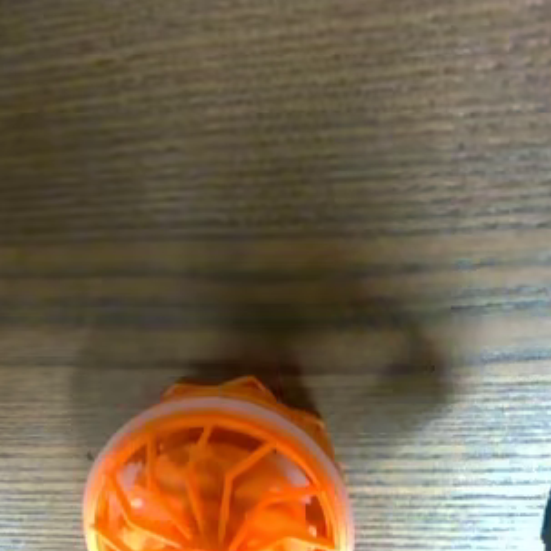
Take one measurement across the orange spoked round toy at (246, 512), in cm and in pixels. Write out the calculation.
Actual size ≈ 5.1 cm
Edge pixels: (84, 530), (348, 502)
Apparent size = √((348 - 84)² + (530 - 502)²) = 265 px
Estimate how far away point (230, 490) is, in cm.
10.5
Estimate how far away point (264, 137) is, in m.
0.121
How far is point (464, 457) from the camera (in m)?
0.124
